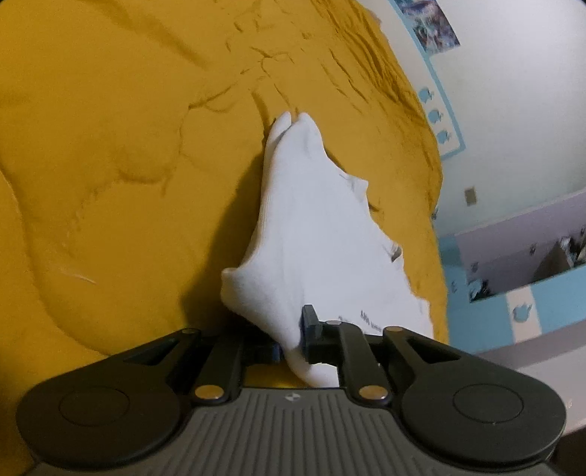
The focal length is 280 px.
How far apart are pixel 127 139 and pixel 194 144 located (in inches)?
2.04

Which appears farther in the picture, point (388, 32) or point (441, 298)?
point (388, 32)

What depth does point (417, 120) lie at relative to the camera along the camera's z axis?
1.491 meters

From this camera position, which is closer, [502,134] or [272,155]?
[272,155]

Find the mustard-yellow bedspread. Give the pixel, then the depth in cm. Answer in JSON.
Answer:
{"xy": [103, 163], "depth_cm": 10.4}

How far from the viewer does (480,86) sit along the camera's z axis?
1443 mm

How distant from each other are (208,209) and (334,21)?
139.0cm

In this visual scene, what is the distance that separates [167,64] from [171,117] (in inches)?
1.89

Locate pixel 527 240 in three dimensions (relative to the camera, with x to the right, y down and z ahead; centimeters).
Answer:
(180.6, 1.0, 160.0)

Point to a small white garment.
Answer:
(312, 234)

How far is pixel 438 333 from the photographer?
703 millimetres

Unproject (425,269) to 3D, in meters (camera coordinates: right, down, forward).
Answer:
(0.393, 0.092, 0.765)

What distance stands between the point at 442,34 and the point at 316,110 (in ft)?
5.820

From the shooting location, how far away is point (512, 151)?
160.5cm

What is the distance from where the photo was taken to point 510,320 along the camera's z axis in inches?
54.71

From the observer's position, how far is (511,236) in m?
1.638

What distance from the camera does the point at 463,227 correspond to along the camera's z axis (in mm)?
2183

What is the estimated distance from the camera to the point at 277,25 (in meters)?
0.405

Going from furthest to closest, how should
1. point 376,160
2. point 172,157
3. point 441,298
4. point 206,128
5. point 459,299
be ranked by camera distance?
point 459,299
point 441,298
point 376,160
point 206,128
point 172,157
